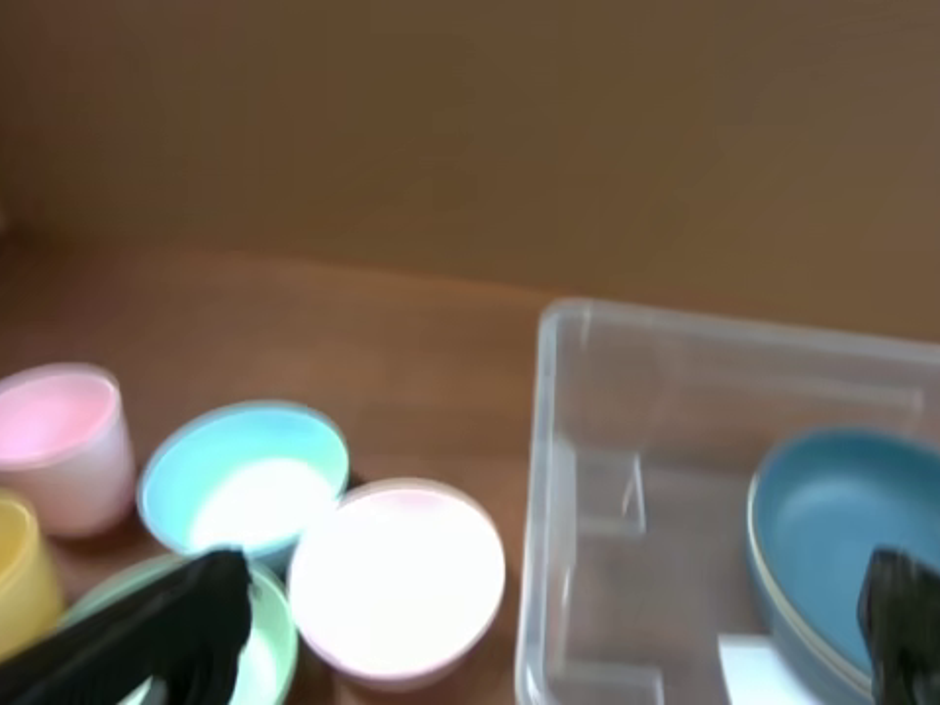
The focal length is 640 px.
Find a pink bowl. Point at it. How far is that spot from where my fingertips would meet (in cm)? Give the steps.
Where the fingertips would meet: at (554, 579), depth ~ 9.5 cm
Pink bowl: at (398, 561), depth ~ 39.9 cm
Ahead = object depth - fingertip depth = 39.9 - 9.5 = 30.4 cm
Right of the fingertips ~ -10.1 cm
Down from the fingertips ~ 9.6 cm
Distance = sqrt(ahead**2 + right**2 + down**2) = sqrt(30.4**2 + (-10.1)**2 + 9.6**2) = 33.4 cm
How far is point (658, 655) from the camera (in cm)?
38.4
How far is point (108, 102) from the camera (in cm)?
56.4
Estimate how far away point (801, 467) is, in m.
0.449
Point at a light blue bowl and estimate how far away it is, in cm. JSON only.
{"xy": [247, 472], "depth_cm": 44.0}
